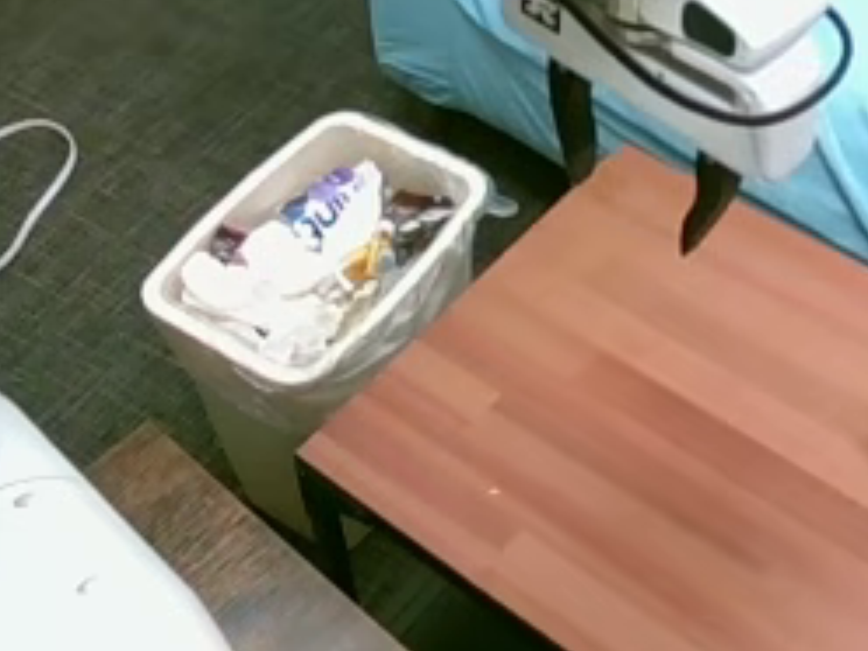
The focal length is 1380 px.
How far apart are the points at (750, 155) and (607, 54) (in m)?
0.101
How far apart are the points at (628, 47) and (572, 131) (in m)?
0.103
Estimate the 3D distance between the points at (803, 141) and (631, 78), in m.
0.100
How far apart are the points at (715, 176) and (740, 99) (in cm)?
7.0
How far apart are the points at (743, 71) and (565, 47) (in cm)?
13.8
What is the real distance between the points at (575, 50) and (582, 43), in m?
0.009
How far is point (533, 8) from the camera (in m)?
0.782
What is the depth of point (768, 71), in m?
0.669
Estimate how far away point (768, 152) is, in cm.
69.8
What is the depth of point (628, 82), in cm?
75.4
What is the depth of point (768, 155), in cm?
69.9
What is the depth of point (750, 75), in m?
0.670
